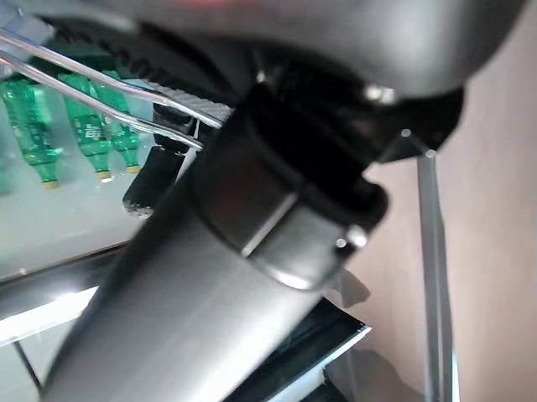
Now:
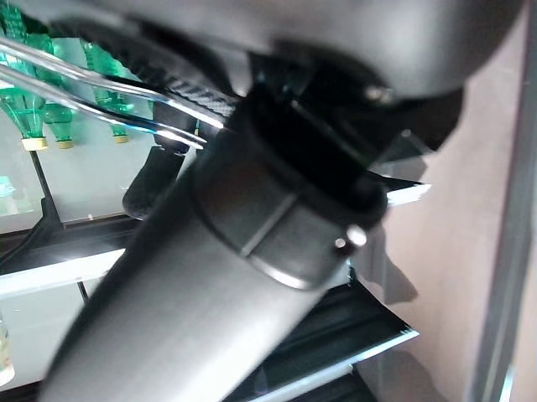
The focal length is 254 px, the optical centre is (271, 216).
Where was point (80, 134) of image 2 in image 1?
[10, 184]
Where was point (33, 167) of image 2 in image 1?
out of view
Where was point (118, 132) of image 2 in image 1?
[53, 178]
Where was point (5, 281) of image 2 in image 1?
out of view
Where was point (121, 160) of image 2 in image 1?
[57, 205]
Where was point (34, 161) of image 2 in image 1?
out of view
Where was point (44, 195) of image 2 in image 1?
out of view
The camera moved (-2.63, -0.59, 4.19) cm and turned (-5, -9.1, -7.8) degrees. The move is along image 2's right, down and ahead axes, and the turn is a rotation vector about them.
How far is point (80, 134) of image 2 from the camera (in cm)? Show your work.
Same point in image 1: (10, 184)
Lens distortion: small
With the camera's turn undone = (10, 184) rotated by (5, 9.1, 7.8) degrees = (85, 138)
Disparity in x = 85 − 80 = 5 px, too small to triangulate
Depth by eye ≈ 55.6 cm
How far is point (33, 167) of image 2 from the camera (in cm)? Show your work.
Same point in image 1: out of view, so can't triangulate
Depth by eye ≈ 55.0 cm
